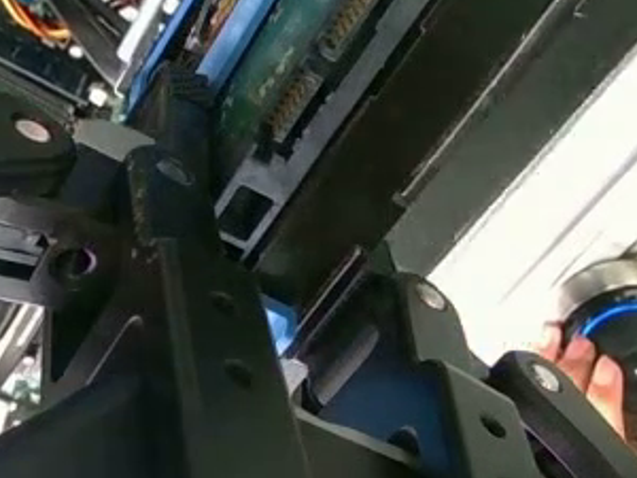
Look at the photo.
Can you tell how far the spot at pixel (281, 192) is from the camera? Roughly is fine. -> Roughly 5in from the viewpoint.
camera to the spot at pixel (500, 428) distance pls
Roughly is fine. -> The camera is 4in from the spot at pixel (500, 428).
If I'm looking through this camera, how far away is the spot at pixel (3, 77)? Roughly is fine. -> About 14in.
